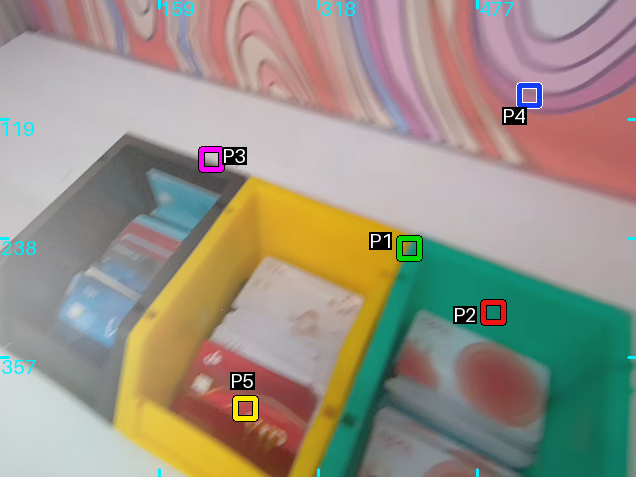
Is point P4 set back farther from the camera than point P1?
Yes
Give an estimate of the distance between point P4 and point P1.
10.0 in
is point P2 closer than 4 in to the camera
No
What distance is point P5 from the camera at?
10.0 in
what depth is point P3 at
16.9 in
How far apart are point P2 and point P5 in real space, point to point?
6.7 in
